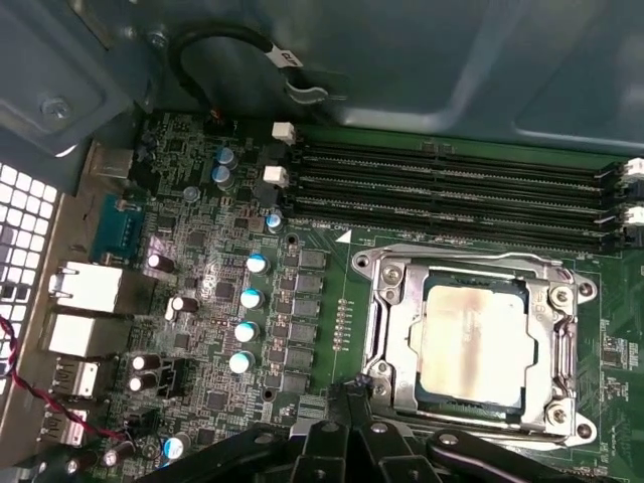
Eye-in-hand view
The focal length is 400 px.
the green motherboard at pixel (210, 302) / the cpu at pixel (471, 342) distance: 111 mm
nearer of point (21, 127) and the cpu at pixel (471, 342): Point (21, 127)
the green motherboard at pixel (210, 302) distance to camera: 175 mm
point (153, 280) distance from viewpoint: 177 mm
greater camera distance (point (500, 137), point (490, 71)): Point (500, 137)
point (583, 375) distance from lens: 161 mm
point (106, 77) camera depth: 128 mm
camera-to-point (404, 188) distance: 179 mm
